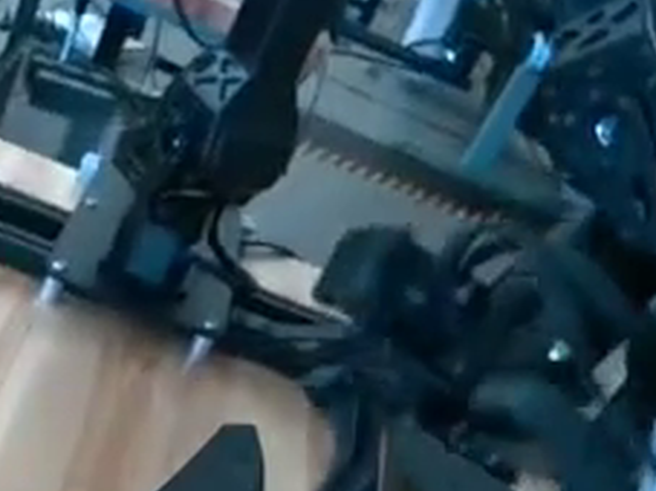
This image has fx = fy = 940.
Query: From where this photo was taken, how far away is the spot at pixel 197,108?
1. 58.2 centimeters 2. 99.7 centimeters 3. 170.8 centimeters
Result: 1.
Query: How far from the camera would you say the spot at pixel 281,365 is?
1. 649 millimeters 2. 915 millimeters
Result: 1.
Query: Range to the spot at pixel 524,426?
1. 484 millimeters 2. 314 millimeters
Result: 2.
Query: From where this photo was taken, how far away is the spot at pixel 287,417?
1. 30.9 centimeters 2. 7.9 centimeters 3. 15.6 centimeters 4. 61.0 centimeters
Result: 4.
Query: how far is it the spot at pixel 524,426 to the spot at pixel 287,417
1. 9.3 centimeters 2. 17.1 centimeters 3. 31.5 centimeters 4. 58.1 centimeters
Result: 3.
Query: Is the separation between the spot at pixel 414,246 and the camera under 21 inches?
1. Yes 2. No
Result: 1.
